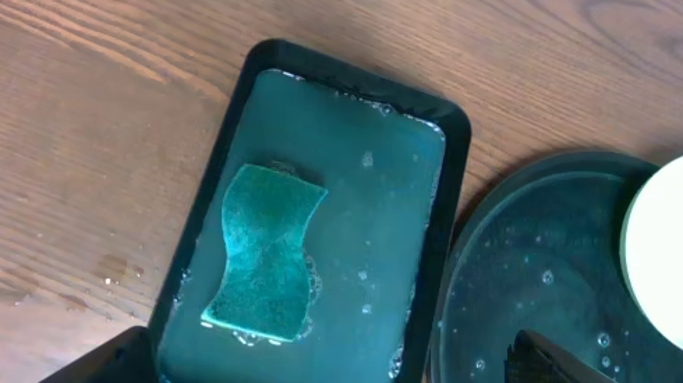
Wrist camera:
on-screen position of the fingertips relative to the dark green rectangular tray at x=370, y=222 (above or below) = below
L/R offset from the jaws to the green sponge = left: 5 cm
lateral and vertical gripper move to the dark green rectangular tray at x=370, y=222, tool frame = right: 3 cm and down: 11 cm
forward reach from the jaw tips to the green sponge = 20 cm
